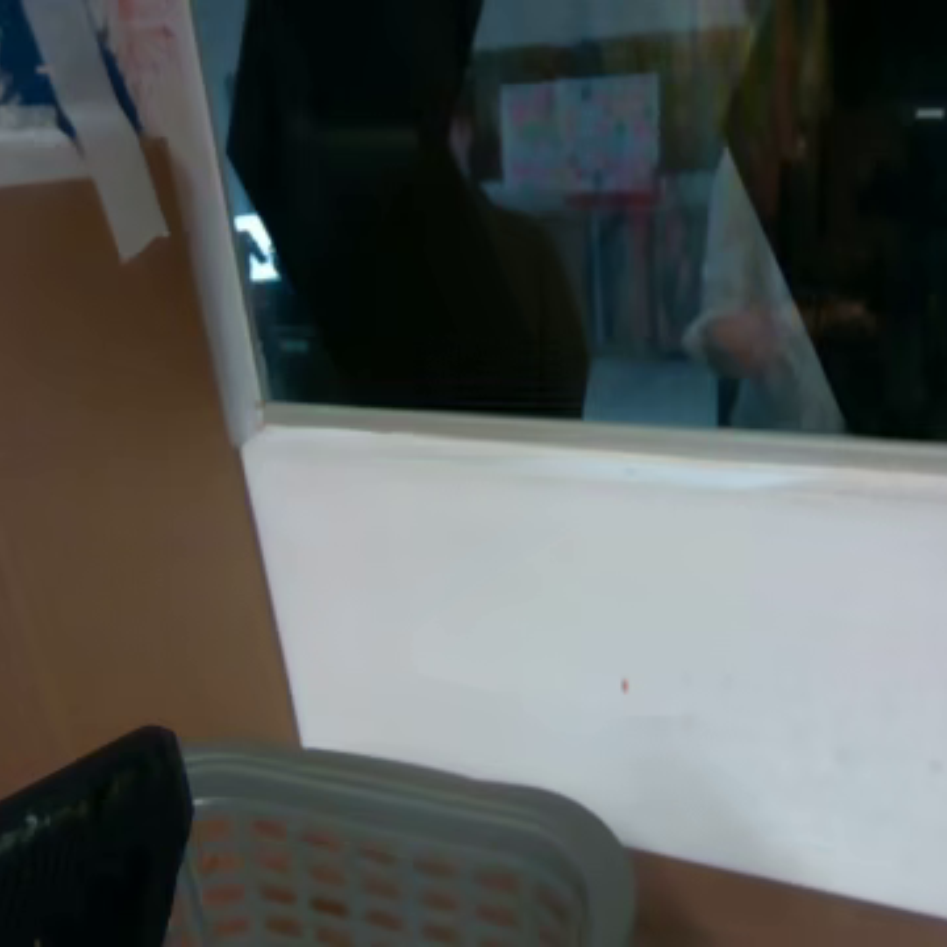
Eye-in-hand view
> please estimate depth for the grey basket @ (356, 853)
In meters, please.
0.454 m.
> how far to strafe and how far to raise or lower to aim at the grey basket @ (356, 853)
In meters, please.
0.123 m to the left and 0.309 m down.
